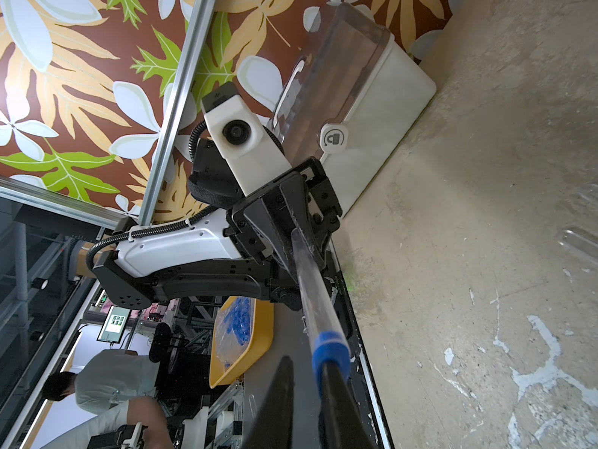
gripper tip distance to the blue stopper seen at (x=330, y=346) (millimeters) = 13
